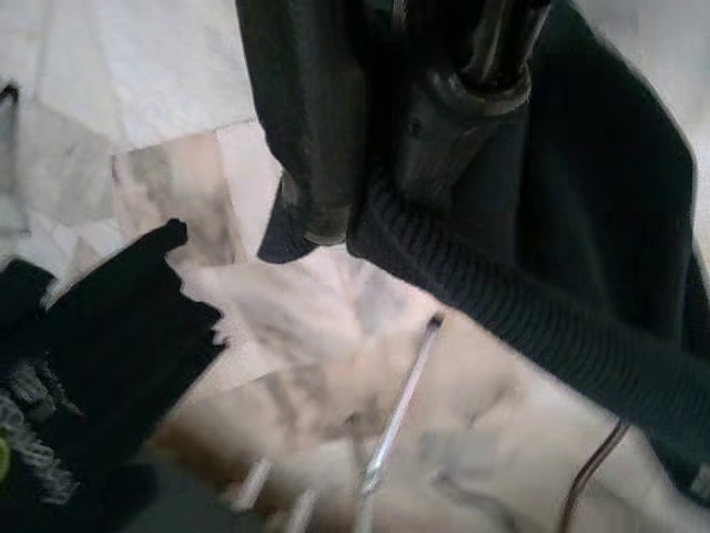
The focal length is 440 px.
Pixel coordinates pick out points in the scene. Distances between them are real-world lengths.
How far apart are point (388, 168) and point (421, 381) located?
101.3 cm

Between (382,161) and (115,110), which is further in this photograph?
(115,110)

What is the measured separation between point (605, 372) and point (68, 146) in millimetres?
1099

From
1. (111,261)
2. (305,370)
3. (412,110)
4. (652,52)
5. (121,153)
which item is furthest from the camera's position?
(305,370)

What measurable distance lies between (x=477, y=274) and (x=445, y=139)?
0.066 ft

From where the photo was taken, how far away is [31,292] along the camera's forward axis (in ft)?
1.96

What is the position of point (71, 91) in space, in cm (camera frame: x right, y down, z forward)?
(-55.4, -35.5, 84.8)

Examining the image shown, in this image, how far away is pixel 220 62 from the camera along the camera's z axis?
0.76 meters

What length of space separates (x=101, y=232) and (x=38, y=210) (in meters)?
0.17

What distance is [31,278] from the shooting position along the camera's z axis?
0.59 m

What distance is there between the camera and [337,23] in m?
0.06

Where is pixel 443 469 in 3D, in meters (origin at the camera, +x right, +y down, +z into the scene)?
(0.236, 0.527, 1.178)

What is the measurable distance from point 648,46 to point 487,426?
823mm

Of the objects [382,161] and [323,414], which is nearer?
[382,161]

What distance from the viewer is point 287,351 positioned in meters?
1.09

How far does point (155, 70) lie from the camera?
31.04 inches

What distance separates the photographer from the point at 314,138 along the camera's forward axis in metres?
0.06

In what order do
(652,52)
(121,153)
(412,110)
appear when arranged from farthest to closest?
1. (121,153)
2. (652,52)
3. (412,110)

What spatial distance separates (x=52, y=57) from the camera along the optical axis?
2.699 ft

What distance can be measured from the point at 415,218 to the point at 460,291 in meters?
0.01

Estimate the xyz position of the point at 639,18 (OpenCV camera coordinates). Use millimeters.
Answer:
(386, -346, 590)

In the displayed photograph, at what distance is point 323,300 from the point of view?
977 millimetres

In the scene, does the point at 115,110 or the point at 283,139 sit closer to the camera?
the point at 283,139
